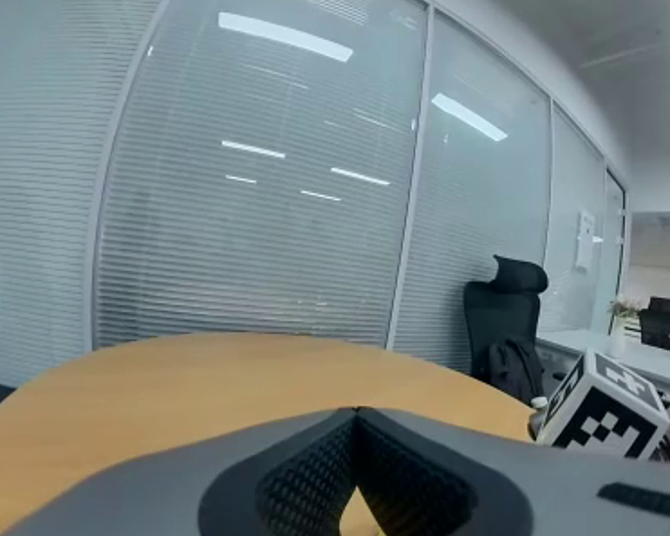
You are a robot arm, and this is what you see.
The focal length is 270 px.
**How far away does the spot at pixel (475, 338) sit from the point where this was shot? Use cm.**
105.7

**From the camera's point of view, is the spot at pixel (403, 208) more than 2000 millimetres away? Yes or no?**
No.

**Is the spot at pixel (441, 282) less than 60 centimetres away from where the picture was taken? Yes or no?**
No.

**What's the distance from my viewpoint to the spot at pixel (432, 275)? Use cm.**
111.2

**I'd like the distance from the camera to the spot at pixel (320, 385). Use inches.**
22.6

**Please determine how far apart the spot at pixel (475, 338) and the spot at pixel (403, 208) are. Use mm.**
635

